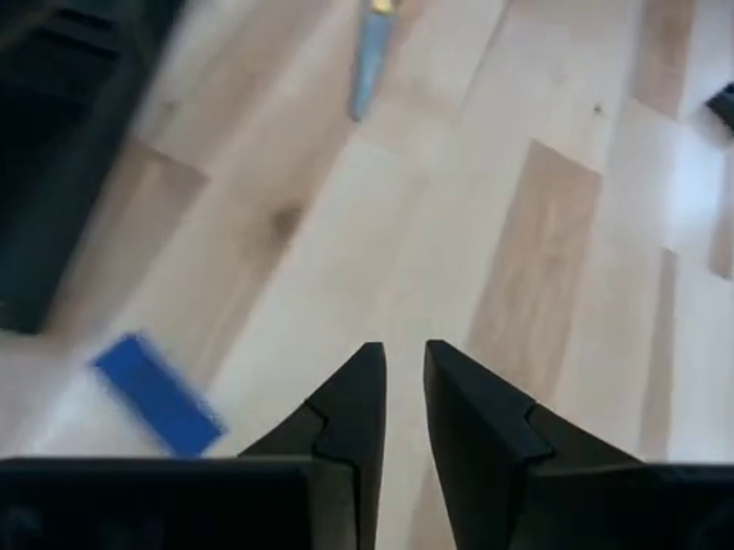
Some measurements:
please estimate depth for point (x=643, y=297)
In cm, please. approx. 25.5cm
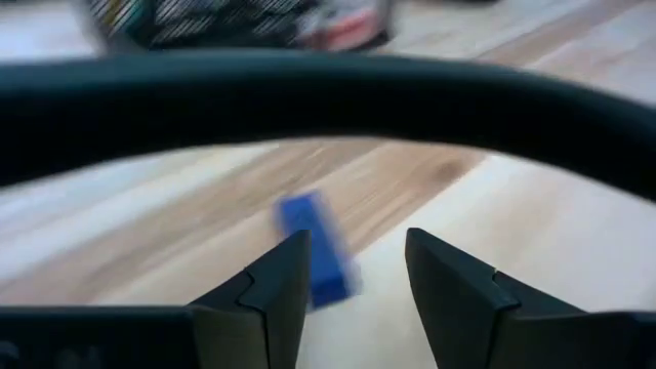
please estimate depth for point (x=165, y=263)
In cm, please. approx. 13.0cm
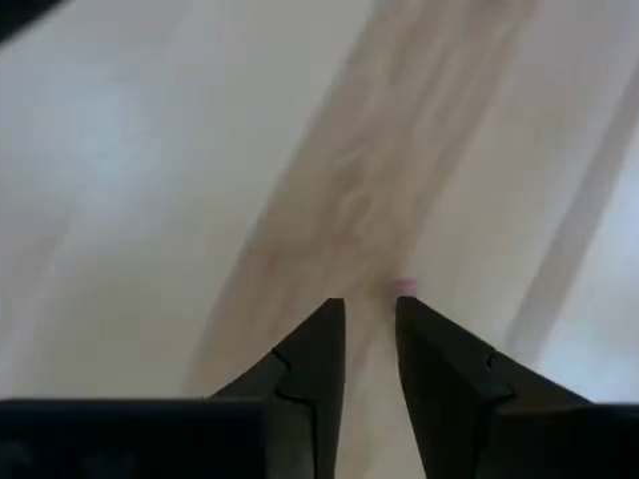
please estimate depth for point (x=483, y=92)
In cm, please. approx. 13.4cm
